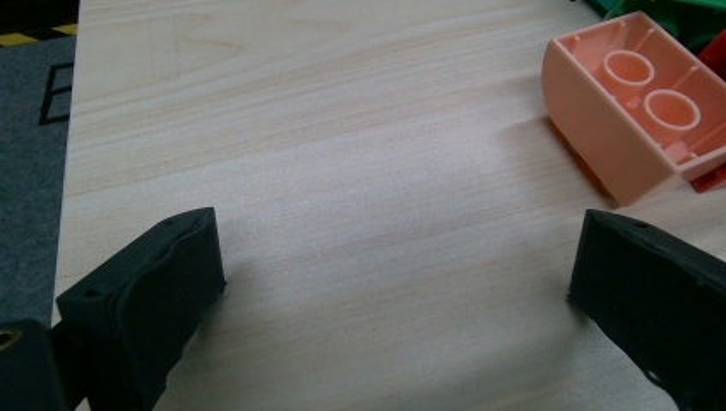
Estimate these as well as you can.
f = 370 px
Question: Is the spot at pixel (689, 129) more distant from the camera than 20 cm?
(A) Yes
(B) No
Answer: B

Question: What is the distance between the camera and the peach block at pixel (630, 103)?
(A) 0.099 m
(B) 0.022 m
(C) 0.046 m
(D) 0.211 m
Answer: A

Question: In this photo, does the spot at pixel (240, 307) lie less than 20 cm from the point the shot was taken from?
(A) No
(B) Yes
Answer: B

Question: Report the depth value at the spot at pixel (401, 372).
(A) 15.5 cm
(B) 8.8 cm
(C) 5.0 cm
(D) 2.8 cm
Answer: B

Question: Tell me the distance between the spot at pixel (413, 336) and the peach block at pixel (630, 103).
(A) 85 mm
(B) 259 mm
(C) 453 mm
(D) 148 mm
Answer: A

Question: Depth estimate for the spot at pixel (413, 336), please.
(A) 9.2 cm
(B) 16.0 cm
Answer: A

